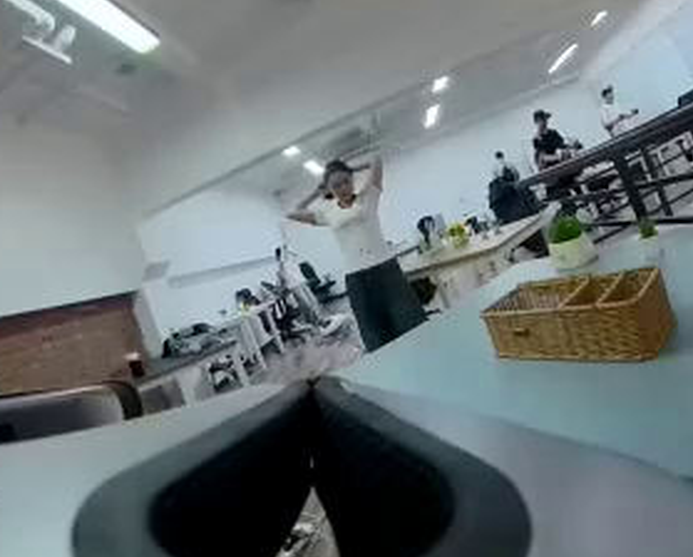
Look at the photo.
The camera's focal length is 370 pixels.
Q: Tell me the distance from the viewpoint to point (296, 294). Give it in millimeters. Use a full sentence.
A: Measured from the camera, point (296, 294) is 6154 mm away.
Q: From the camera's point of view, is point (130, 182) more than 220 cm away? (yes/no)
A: yes
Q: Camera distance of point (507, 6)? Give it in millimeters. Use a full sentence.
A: The distance from the camera to point (507, 6) is 2676 mm.
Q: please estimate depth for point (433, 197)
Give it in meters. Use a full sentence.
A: In this image, the depth of point (433, 197) is roughly 5.509 m.
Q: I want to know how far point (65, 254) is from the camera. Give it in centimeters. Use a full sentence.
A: Along the camera's viewing axis, point (65, 254) is 263.8 cm out.
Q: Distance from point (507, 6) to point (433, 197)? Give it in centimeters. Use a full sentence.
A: The Euclidean distance from point (433, 197) to point (507, 6) measures 307.1 cm.
